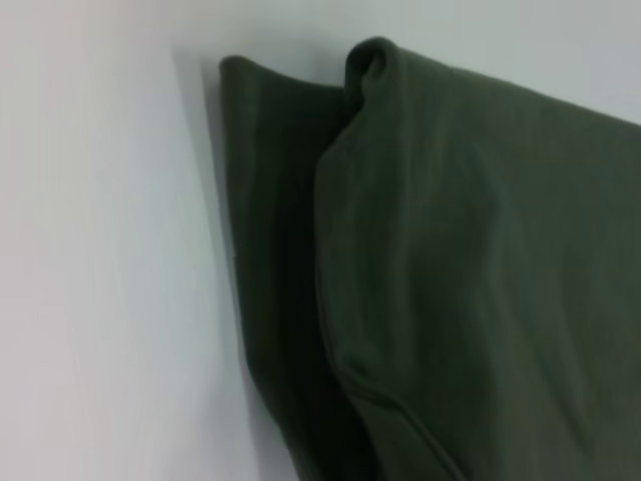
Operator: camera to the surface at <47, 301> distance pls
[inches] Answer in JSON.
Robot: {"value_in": 6.8}
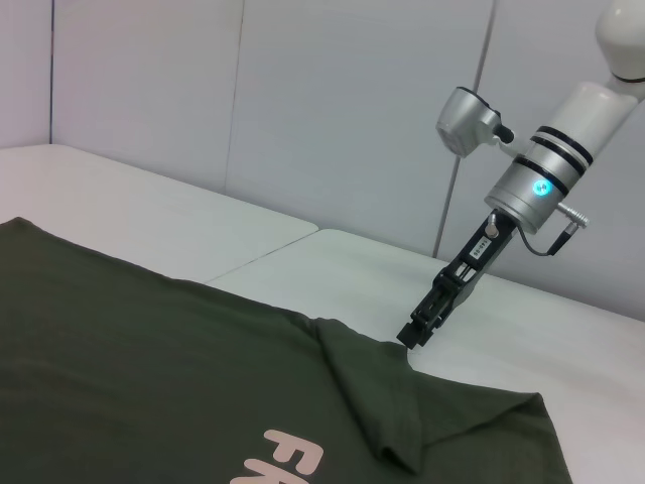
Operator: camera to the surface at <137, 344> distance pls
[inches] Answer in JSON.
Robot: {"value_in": 21.5}
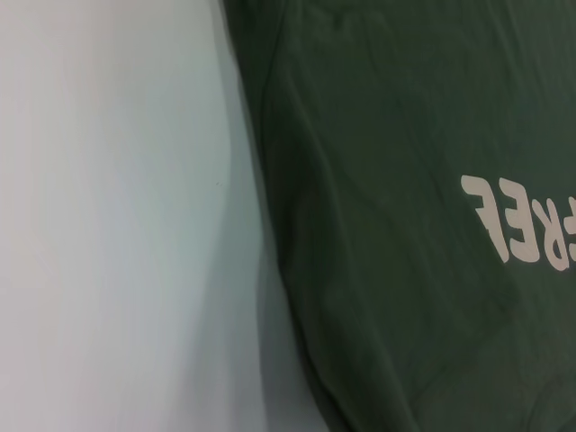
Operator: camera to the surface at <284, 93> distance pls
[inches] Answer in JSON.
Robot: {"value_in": 9.2}
